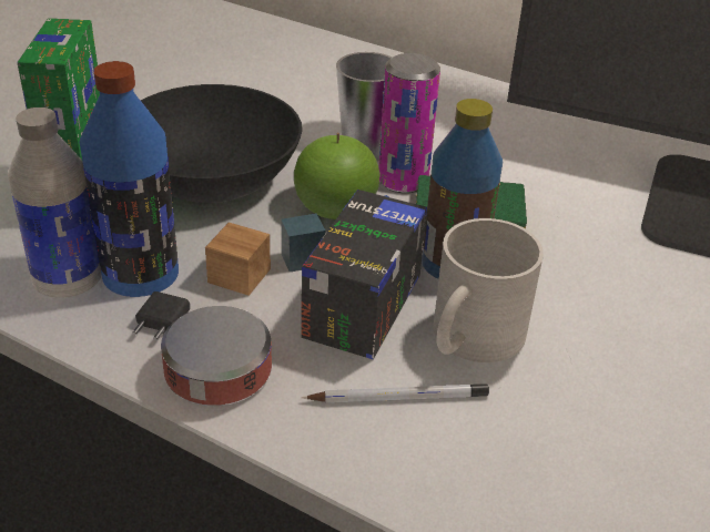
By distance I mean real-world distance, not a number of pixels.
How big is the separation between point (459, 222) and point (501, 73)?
0.476 m

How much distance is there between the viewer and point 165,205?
0.778 metres

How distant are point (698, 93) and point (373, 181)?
31.9 cm

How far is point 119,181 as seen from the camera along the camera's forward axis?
2.420 ft

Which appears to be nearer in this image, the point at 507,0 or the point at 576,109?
the point at 576,109

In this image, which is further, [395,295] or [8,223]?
[8,223]

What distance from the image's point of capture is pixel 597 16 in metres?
0.877

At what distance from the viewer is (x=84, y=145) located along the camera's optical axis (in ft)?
2.410

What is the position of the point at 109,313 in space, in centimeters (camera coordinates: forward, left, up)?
(79.4, 20.9, -4.0)

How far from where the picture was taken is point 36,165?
73.5cm

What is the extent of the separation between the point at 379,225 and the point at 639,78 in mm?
315

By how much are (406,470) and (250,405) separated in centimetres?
13.2

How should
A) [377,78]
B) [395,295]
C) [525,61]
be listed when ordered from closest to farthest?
[395,295] → [525,61] → [377,78]

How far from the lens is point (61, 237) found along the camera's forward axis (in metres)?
0.770

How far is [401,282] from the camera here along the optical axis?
782mm

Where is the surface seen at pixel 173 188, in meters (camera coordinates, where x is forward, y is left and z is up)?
(0.875, 0.170, 0.072)

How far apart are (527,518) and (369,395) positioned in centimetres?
15.1

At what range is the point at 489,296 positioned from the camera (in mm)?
721

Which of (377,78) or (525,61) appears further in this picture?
(377,78)

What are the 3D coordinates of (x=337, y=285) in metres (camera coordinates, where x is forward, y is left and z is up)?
(0.728, 0.013, -0.015)

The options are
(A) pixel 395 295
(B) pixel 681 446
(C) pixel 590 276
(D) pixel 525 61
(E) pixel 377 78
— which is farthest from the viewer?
(E) pixel 377 78

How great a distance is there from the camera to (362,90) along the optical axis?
936 millimetres

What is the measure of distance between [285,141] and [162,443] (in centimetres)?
91.2
